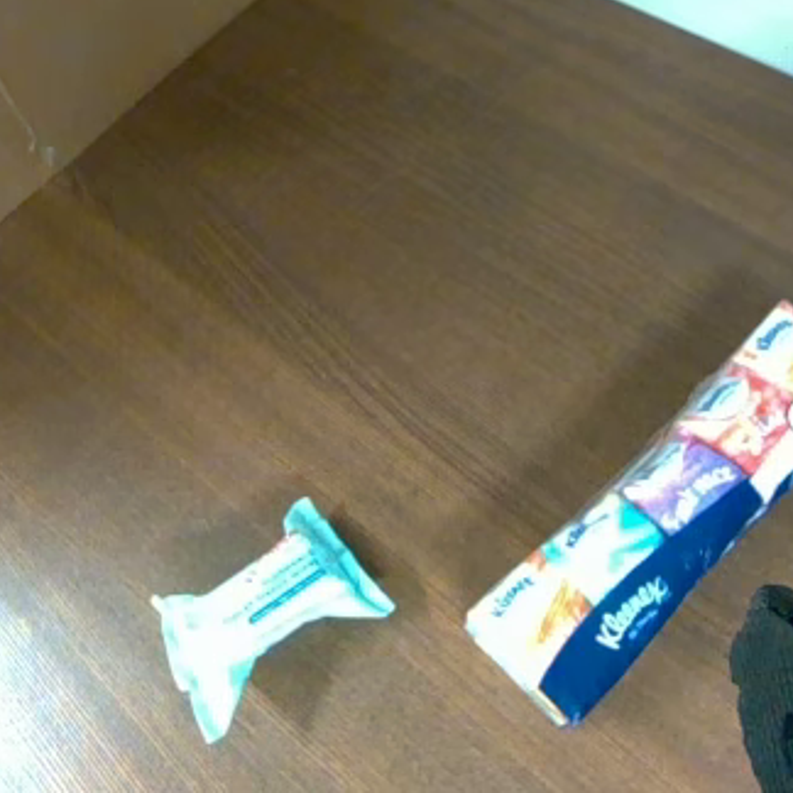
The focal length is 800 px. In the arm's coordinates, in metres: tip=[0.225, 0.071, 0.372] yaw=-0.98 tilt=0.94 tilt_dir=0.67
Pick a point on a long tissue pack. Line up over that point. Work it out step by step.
Long tissue pack: at (564, 622)
Spot straight below the gripper: (419, 735)
Offset right in the image ≈ 0.077 m
Offset up in the image ≈ 0.050 m
Image right, in the arm's axes = (cos(yaw), sin(yaw)) = (cos(-0.98), sin(-0.98)) = (0.557, -0.830)
Image up, in the arm's axes = (-sin(yaw), cos(yaw)) = (0.830, 0.557)
Move = offset right * image right + offset up * image up = 0.077 * (0.557, -0.830) + 0.050 * (0.830, 0.557) = (0.084, -0.036) m
Target = tip + move = (0.225, 0.071) + (0.084, -0.036) = (0.309, 0.035) m
Length of the move = sqrt(0.084^2 + (-0.036)^2) = 0.091 m
Lined up to begin with (within 0.02 m)? 0.091 >= 0.02, so no
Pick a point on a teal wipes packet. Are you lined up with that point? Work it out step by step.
Teal wipes packet: at (304, 583)
Spot straight below the gripper: (419, 735)
Offset right in the image ≈ -0.060 m
Offset up in the image ≈ 0.074 m
Image right, in the arm's axes = (cos(yaw), sin(yaw)) = (cos(-0.98), sin(-0.98)) = (0.557, -0.830)
Image up, in the arm's axes = (-sin(yaw), cos(yaw)) = (0.830, 0.557)
Move = offset right * image right + offset up * image up = -0.060 * (0.557, -0.830) + 0.074 * (0.830, 0.557) = (0.028, 0.091) m
Target = tip + move = (0.225, 0.071) + (0.028, 0.091) = (0.253, 0.162) m
Length of the move = sqrt(0.028^2 + 0.091^2) = 0.095 m
Lined up (within 0.02 m)? 0.095 >= 0.02, so no
